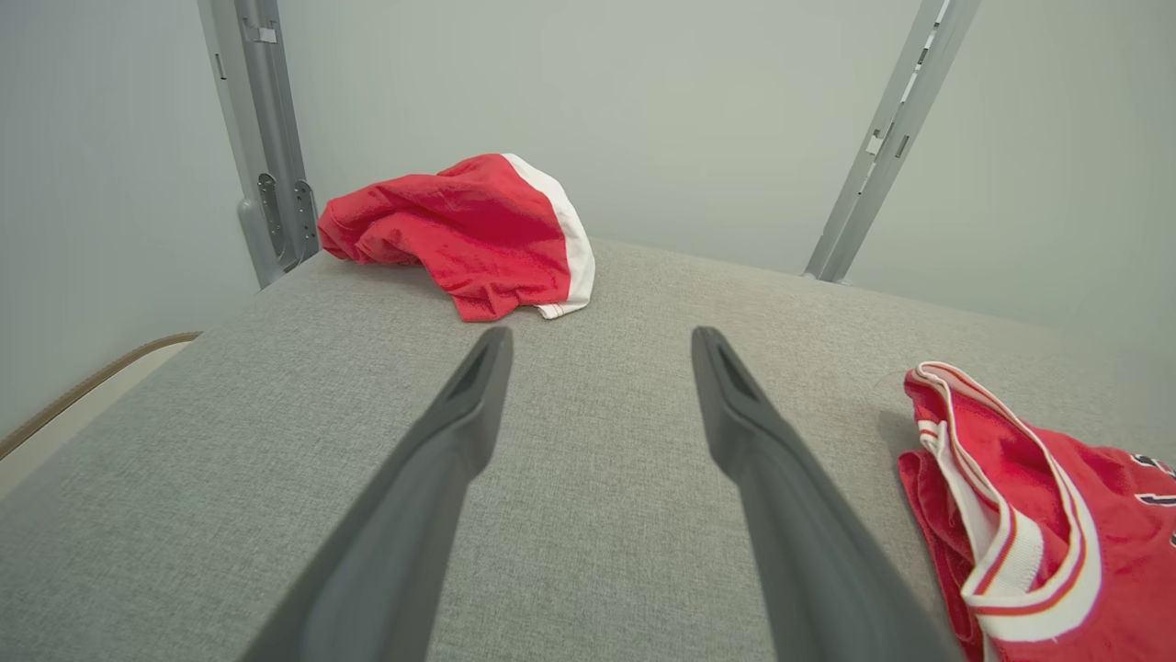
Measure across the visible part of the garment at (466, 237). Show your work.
Physical size ≈ 22.3 cm
Edges: (323, 242), (585, 234)
Apparent size = √((585 - 323)² + (242 - 234)²) = 262 px
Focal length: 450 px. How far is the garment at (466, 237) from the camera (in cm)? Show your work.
Distance from the camera = focal length · physical size / apparent size = 450 · 22.3 / 262 = 38.3 cm
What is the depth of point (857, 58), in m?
0.65
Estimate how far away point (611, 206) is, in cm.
80.9
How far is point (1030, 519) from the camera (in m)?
0.20
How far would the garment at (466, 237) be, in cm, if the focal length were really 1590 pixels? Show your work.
Distance from the camera = focal length · physical size / apparent size = 1590 · 22.3 / 262 = 135.3 cm
